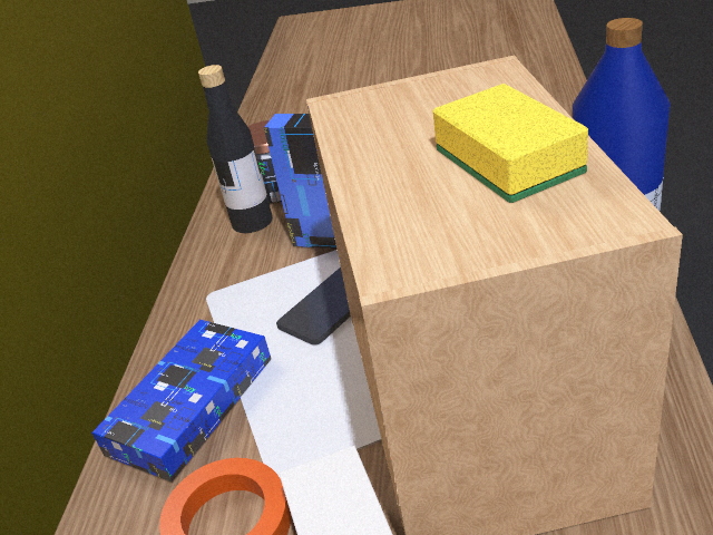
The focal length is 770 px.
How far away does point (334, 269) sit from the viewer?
98.4cm

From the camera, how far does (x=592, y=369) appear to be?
0.539m

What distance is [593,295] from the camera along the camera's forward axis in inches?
19.66

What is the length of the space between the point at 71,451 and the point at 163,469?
1.656 ft

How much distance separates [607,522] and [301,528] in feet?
0.840

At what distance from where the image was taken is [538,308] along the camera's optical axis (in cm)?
49.8

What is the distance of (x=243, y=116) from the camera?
1.411m

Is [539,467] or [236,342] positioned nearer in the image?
[539,467]

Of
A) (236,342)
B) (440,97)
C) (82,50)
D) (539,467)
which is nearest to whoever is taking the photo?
(539,467)

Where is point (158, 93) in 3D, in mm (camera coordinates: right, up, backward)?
(-416, 367, -1624)

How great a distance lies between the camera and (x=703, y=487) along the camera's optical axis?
2.150 feet

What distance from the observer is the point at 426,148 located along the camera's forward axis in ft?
2.042

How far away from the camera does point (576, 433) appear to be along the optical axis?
0.575 metres

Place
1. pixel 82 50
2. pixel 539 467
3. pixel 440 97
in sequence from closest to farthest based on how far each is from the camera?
pixel 539 467
pixel 440 97
pixel 82 50

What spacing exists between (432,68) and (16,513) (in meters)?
1.014

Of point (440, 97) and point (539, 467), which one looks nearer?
point (539, 467)

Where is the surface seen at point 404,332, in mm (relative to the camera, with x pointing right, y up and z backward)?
(31, -42, -492)

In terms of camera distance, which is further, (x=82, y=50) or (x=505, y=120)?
(x=82, y=50)

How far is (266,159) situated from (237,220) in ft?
0.315

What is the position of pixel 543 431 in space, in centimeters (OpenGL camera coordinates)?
(13.7, -12.1, -56.8)

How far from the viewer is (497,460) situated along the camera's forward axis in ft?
1.899

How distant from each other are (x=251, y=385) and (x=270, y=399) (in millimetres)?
34

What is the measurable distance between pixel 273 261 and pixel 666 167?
6.913 feet
